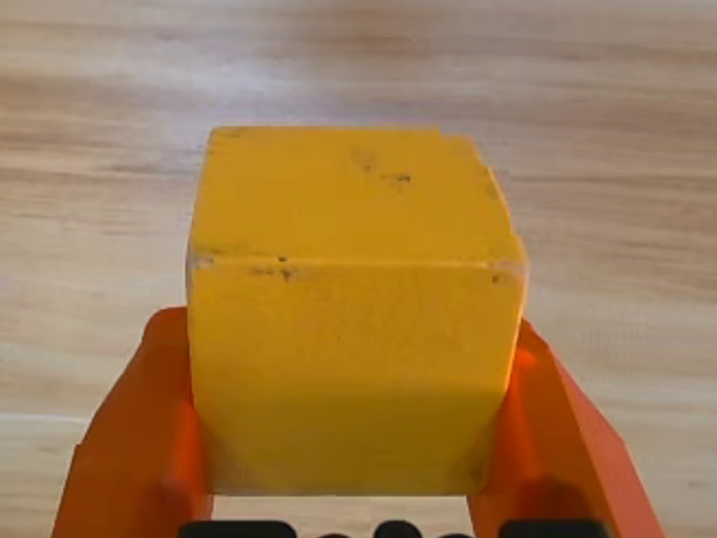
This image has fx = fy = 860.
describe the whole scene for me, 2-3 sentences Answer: A yellow block with a few dark scuffs sits between two orange-red gripper fingers, close to the camera. Behind it is a light wood-grain surface with nothing else on it. A few dark rounded parts show at the bottom edge of the frame.
Given 100 millimeters, is the spot at (199,53) nearer the camera than that? Answer: no
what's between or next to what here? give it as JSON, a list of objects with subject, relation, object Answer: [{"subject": "yellow block", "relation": "between", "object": "orange-red gripper fingers"}, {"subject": "left gripper finger", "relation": "next to", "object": "yellow block"}, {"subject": "right gripper finger", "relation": "next to", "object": "yellow block"}]
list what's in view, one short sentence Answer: A yellow block, two orange-red gripper fingers, some dark parts at the bottom edge, and a light wood-grain surface.
Using depth, how far is the yellow cube at (356,295) from the spot at (199,53)? Answer in millimetres. Answer: 162
please estimate depth for the yellow cube at (356,295)
Answer in millimetres. Answer: 109
